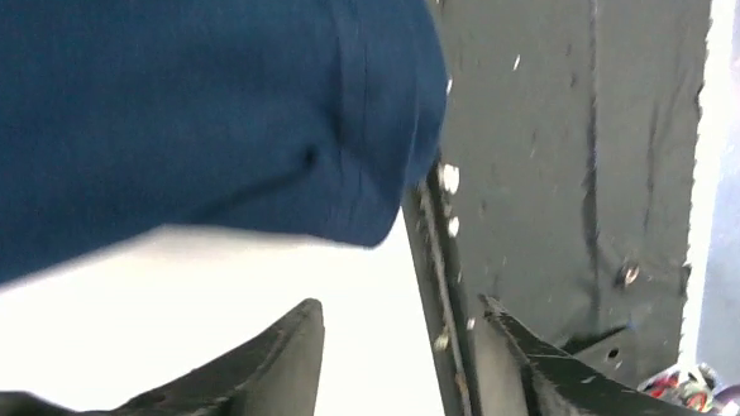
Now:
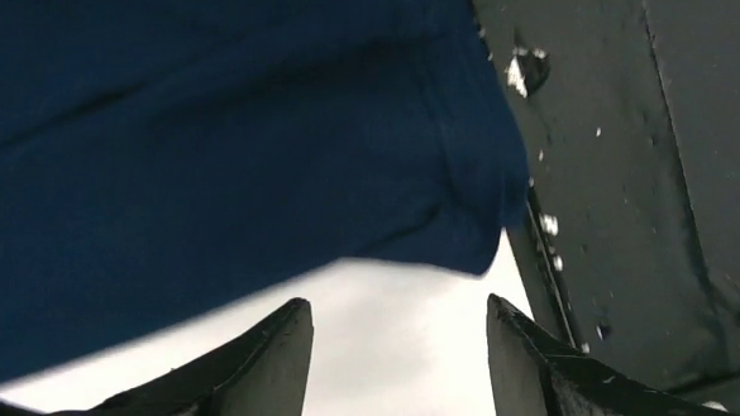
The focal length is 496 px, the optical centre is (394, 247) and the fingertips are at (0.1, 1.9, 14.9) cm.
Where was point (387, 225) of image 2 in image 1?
[242, 173]
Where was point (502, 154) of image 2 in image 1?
[420, 76]
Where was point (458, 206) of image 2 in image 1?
[343, 149]
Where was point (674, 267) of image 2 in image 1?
[569, 229]
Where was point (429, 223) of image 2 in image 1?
[306, 171]
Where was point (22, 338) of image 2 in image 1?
out of view
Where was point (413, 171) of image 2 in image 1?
[286, 85]
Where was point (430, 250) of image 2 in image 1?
[308, 214]
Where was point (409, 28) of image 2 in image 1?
out of view
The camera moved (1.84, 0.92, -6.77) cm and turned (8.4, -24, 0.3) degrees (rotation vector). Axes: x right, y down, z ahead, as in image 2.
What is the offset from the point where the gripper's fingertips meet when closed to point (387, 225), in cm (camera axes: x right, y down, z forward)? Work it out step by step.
In image 1: (242, 173)
Lens distortion: small
Without the rotation = (242, 173) rotated by (-8.4, 24, -0.3) degrees = (455, 249)
Parallax in x = 455 - 387 = 68 px
Pixels from centre = 455 - 394 = 61 px
Depth = (focal length × move right - pixels from centre × move ahead) / parallax = (496 × 1.84 - 61 × (-6.77)) / 68 = (912.64 - (-412.97)) / 68 = 1325.61 / 68 = 19.5 cm
Right of the camera = (x - centre x) × depth / focal length = (387 - 394) × 19.5 / 496 = -0.3 cm
Down from the camera = (y - centre y) × depth / focal length = (225 - 247) × 19.5 / 496 = -0.9 cm
Offset = (right, down, depth) - fingertips = (-0.3, -0.9, 19.5) - (0.1, 1.9, 14.9) = (-0.4, -2.8, 4.6) cm
If I closed now, would that point be between the fingertips? no
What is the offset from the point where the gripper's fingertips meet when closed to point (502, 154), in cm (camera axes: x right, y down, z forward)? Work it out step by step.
In image 1: (420, 76)
Lens distortion: small
Without the rotation = (420, 76) rotated by (-8.4, 24, -0.3) degrees = (640, 139)
Parallax in x = 640 - 502 = 138 px
Pixels from centre = 640 - 394 = 246 px
Depth = (focal length × move right - pixels from centre × move ahead) / parallax = (496 × 1.84 - 246 × (-6.77)) / 138 = (912.64 - (-1665.42)) / 138 = 2578.06 / 138 = 18.7 cm
Right of the camera = (x - centre x) × depth / focal length = (502 - 394) × 18.7 / 496 = 4.1 cm
Down from the camera = (y - centre y) × depth / focal length = (154 - 247) × 18.7 / 496 = -3.5 cm
Offset = (right, down, depth) - fingertips = (4.1, -3.5, 18.7) - (0.1, 1.9, 14.9) = (4.0, -5.4, 3.8) cm
If I closed now, would that point be between the fingertips? no
